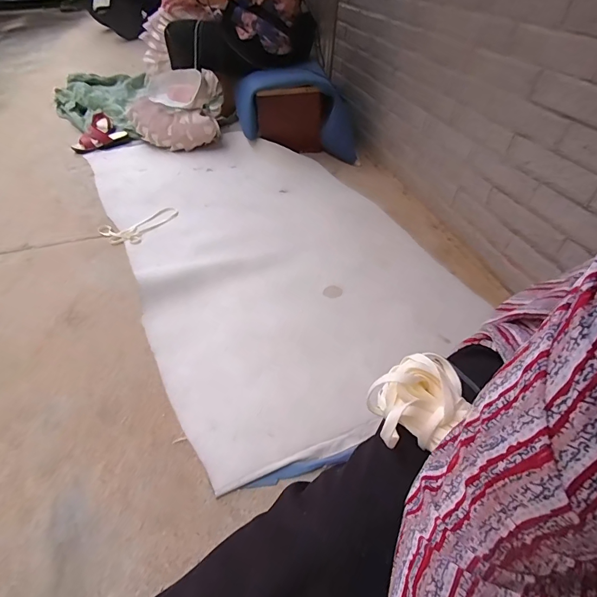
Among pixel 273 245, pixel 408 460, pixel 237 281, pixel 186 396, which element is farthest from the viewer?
pixel 273 245

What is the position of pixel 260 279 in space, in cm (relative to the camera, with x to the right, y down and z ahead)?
(-10.4, -5.1, 104.5)

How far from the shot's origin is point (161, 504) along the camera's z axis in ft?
2.080

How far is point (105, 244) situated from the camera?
1.175m

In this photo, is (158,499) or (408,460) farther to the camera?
(158,499)

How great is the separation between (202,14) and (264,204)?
0.976m

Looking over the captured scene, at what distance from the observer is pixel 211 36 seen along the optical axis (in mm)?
1515

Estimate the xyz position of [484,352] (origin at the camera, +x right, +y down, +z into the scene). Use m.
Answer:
(0.180, 0.053, 0.372)

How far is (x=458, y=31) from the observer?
3.553ft

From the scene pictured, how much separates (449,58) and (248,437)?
1.176 meters

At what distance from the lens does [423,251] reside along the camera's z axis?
1152mm

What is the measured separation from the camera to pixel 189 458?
2.262ft

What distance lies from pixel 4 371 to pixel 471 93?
1338mm

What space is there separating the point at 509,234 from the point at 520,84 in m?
0.345

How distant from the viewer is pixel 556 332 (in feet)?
0.508

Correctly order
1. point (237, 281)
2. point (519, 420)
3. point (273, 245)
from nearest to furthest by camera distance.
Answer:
1. point (519, 420)
2. point (237, 281)
3. point (273, 245)

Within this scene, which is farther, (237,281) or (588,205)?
(237,281)

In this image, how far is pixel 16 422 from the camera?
0.755 m

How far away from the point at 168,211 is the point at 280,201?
1.272 feet

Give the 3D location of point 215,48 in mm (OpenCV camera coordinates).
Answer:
(-337, -1021, 1567)

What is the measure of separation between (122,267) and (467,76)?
110.0 centimetres

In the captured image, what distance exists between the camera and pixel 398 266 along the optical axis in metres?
1.116
